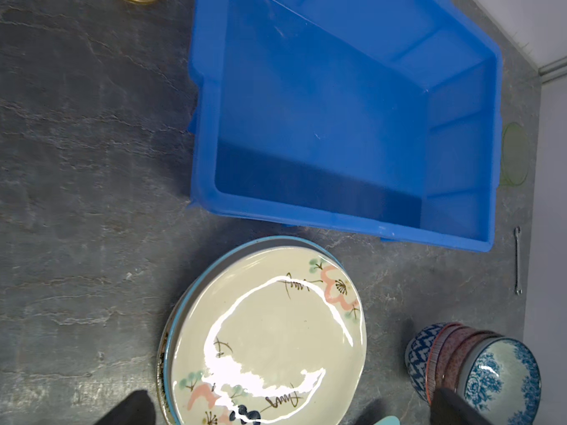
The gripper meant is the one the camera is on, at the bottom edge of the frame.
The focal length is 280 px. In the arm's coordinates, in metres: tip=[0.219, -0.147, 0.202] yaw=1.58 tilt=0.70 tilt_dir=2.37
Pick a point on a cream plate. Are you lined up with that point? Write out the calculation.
Cream plate: at (267, 364)
Going straight down, the gripper lands at: (183, 316)
Offset right in the picture: about 0.081 m
Offset up in the picture: about -0.056 m
Picture right, in the arm's axes = (cos(yaw), sin(yaw)) = (cos(1.58), sin(1.58)) = (-0.009, 1.000)
Picture up, in the arm's axes = (-sin(yaw), cos(yaw)) = (-1.000, -0.009)
Move = offset right * picture right + offset up * picture up = 0.081 * (-0.009, 1.000) + (-0.056) * (-1.000, -0.009) = (0.055, 0.082) m
Target = tip + move = (0.219, -0.147) + (0.055, 0.082) = (0.274, -0.065) m
Length of the move = sqrt(0.055^2 + 0.082^2) = 0.099 m
Lined up (within 0.02 m)? 0.099 >= 0.02, so no
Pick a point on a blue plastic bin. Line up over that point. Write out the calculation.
Blue plastic bin: at (345, 124)
Going straight down, the gripper lands at: (183, 316)
Offset right in the picture: about 0.199 m
Offset up in the picture: about 0.194 m
Picture right, in the arm's axes = (cos(yaw), sin(yaw)) = (cos(1.58), sin(1.58)) = (-0.009, 1.000)
Picture up, in the arm's axes = (-sin(yaw), cos(yaw)) = (-1.000, -0.009)
Move = offset right * picture right + offset up * picture up = 0.199 * (-0.009, 1.000) + 0.194 * (-1.000, -0.009) = (-0.196, 0.197) m
Target = tip + move = (0.219, -0.147) + (-0.196, 0.197) = (0.023, 0.050) m
Length of the move = sqrt((-0.196)^2 + 0.197^2) = 0.278 m
Already lined up (within 0.02 m)? 0.278 >= 0.02, so no
